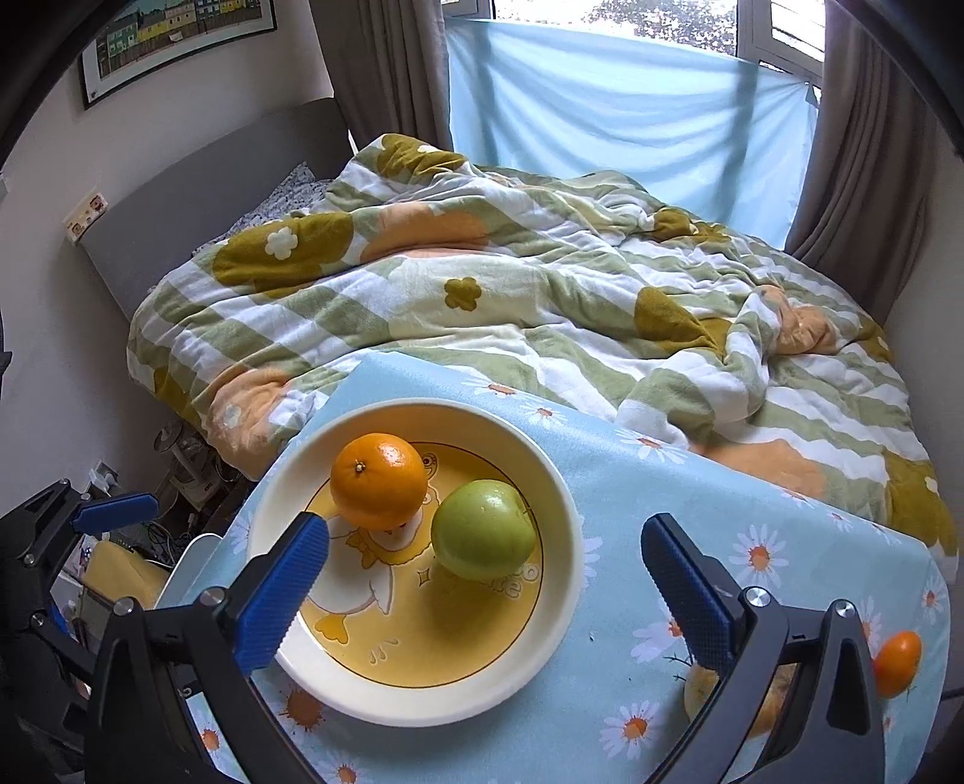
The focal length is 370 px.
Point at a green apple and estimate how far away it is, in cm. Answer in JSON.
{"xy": [483, 532], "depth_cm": 17.1}
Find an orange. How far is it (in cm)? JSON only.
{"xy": [379, 483], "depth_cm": 19.2}
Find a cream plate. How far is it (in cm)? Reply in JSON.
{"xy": [393, 641], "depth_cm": 18.0}
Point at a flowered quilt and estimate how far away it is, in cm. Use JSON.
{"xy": [587, 295], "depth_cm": 59.2}
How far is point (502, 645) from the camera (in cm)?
17.5
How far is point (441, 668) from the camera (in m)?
0.17
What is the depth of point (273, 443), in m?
0.51
